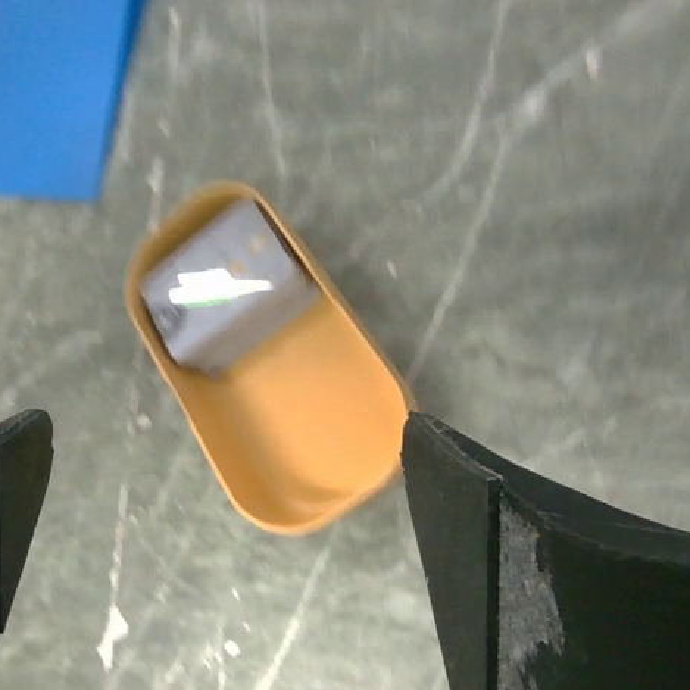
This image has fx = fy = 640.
left or right of the jaws: the orange oval dish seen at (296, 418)
Right.
how far ahead of the gripper tips is the orange oval dish along its axis
Give it in inches.
4.6 in.
